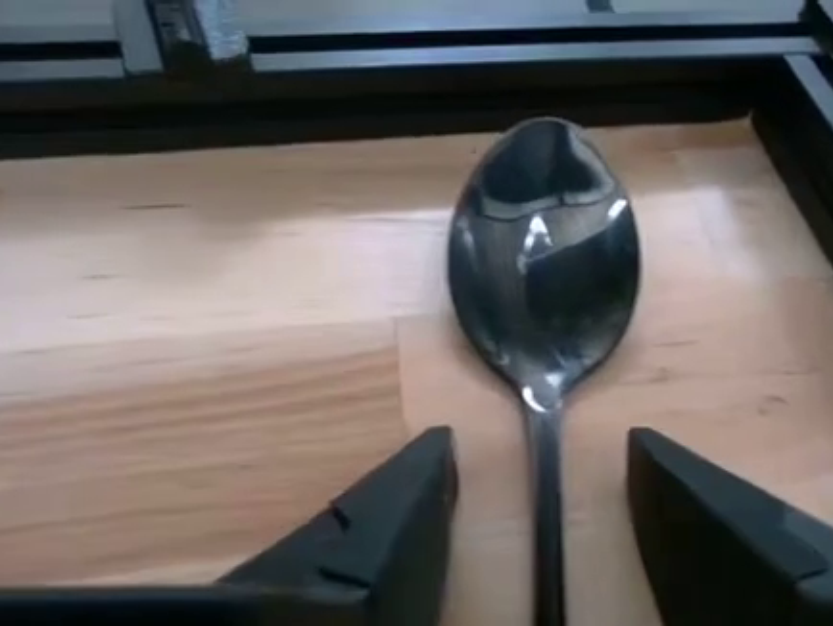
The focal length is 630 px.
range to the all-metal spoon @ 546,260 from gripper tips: 34 millimeters.
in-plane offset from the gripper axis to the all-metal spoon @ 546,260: Left: 1 millimeter / up: 33 millimeters.
